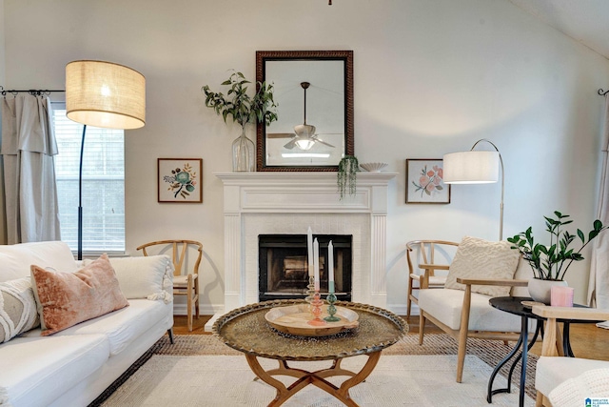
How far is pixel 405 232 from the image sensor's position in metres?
3.48

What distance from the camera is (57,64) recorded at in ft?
11.3

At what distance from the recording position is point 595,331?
3.03m

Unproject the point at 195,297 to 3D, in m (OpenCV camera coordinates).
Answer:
(-1.05, 0.91, 3.20)

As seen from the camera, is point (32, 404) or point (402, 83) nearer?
point (32, 404)

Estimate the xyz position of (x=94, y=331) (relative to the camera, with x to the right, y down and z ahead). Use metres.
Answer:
(-1.08, 0.65, 1.70)

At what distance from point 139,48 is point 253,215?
2.12 meters

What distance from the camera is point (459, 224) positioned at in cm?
347

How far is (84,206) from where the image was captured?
11.6 ft

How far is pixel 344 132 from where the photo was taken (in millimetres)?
3428

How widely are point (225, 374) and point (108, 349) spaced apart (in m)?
0.76

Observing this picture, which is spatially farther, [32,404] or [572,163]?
[572,163]

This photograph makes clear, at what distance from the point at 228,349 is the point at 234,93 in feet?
8.04

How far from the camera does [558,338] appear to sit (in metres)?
1.62

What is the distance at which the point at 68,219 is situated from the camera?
355 cm

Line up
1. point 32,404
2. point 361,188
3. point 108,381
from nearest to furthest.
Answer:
1. point 32,404
2. point 108,381
3. point 361,188

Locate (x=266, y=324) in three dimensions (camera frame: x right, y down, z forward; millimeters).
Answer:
(-192, 619, 1699)

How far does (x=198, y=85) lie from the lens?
348cm

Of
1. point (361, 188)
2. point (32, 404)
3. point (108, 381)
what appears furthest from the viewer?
point (361, 188)

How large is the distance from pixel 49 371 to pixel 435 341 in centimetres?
252

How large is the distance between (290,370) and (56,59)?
387 centimetres

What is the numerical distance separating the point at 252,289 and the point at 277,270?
322 millimetres
